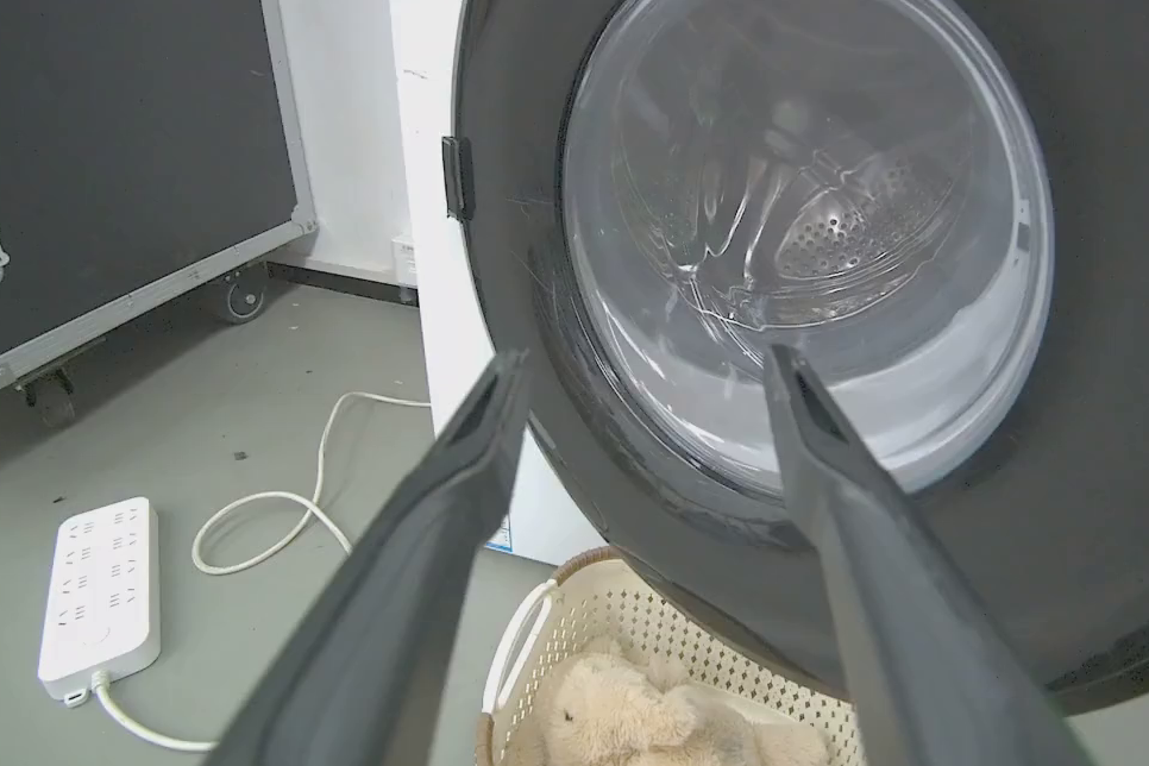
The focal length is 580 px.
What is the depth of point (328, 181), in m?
1.162
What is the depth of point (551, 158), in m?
0.433
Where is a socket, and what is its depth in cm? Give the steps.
Pixel: (104, 582)
Edges: (48, 601), (157, 601)
Apparent span = 157 − 48 = 109 px
Actual span ≈ 11.5 cm
Distance from the camera = focal length × actual span / apparent span = 580 × 11.5 / 109 = 61.2 cm
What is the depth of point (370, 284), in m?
1.253
